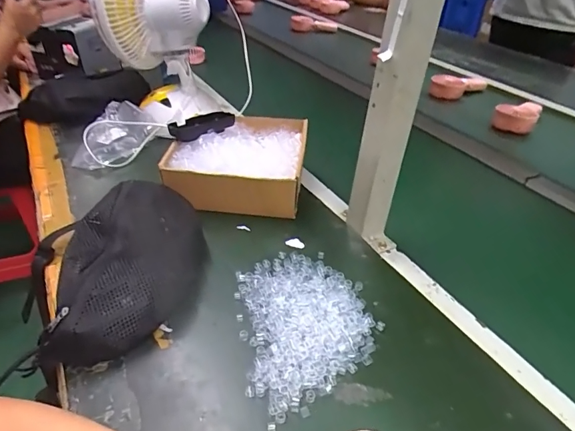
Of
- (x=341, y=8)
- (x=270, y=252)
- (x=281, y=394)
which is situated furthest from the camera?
(x=341, y=8)

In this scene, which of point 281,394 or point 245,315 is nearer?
point 281,394

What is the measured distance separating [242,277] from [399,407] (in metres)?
0.221

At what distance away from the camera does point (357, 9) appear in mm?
2303

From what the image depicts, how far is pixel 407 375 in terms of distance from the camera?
435 mm

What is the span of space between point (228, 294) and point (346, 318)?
0.454 ft

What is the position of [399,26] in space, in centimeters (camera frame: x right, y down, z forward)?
(11.9, -20.2, 46.4)

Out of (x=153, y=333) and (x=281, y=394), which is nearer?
(x=281, y=394)

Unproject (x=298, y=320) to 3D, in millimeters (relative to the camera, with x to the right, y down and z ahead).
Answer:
(11, 113, 457)

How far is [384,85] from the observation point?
0.507m

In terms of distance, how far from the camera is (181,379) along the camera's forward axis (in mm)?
414

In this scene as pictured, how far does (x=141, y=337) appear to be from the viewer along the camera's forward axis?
17.02 inches

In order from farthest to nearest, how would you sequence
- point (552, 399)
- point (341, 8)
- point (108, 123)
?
point (341, 8)
point (108, 123)
point (552, 399)

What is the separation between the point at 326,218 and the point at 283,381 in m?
0.286

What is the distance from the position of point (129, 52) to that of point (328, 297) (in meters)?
0.574

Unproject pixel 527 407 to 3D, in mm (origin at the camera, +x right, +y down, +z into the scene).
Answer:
(222, 179, 412)

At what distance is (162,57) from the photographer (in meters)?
0.795

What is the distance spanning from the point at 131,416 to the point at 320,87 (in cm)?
103.8

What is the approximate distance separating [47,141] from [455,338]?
2.627ft

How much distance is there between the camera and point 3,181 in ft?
3.613

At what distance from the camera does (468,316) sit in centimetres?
50.9

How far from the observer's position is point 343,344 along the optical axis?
0.445m

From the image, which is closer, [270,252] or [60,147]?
[270,252]
